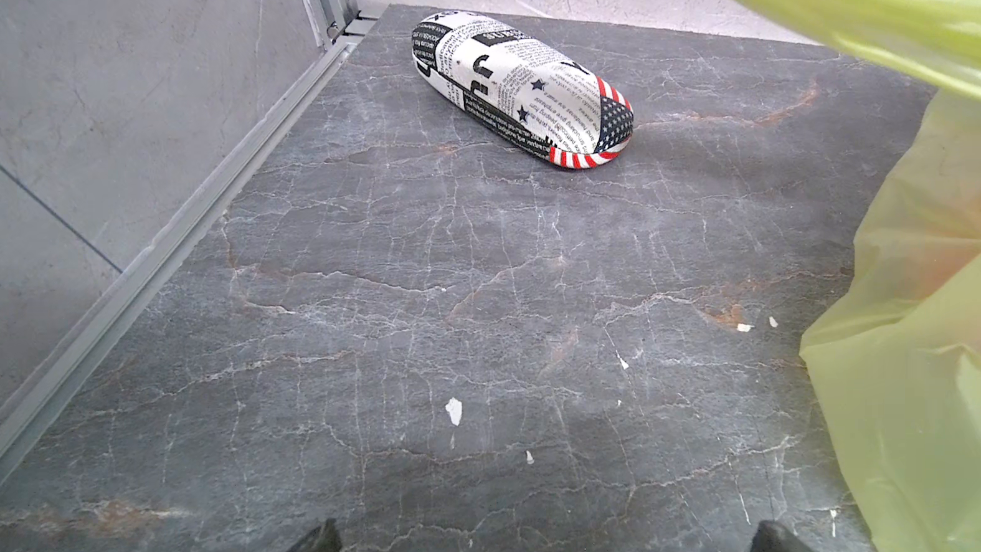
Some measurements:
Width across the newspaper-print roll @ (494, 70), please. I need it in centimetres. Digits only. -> 6
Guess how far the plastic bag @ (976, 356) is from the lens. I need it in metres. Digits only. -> 0.11
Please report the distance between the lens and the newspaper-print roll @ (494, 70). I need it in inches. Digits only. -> 9
